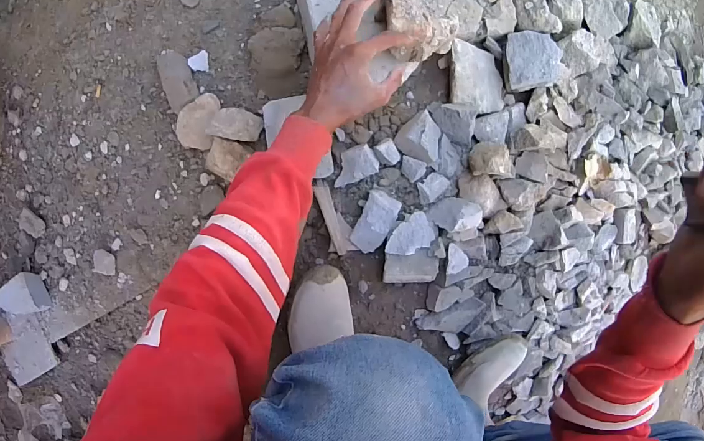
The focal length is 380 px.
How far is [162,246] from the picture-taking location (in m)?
0.65

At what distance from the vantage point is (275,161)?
399 millimetres

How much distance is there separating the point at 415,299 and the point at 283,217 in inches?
13.80

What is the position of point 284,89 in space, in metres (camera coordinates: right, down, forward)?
(-0.120, -0.224, 0.629)

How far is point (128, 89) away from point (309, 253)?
46.9 centimetres

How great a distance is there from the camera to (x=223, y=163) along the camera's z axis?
0.61m

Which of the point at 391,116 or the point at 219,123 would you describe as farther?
the point at 391,116

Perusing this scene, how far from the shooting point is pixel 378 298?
65.9 cm

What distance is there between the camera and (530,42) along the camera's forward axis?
57.6 centimetres

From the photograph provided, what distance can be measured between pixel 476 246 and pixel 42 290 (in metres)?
0.92

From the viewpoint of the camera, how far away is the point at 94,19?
0.58 metres

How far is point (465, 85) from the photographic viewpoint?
0.61 meters

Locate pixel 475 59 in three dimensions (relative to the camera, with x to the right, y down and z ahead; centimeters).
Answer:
(22.2, -28.3, 61.6)

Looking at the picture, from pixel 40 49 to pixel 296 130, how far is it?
2.346 feet

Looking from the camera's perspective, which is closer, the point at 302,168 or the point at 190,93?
the point at 302,168

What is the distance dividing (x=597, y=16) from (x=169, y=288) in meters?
0.90

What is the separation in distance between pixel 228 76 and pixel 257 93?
2.57 inches

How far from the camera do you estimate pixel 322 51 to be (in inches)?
17.39

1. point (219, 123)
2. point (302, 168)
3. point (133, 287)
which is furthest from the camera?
point (133, 287)

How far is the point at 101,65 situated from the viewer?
1.940 ft

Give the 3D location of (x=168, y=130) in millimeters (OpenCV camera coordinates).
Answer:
(-340, -156, 632)

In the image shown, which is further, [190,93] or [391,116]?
[391,116]

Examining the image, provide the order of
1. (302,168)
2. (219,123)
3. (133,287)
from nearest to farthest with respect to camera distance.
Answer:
(302,168) < (219,123) < (133,287)
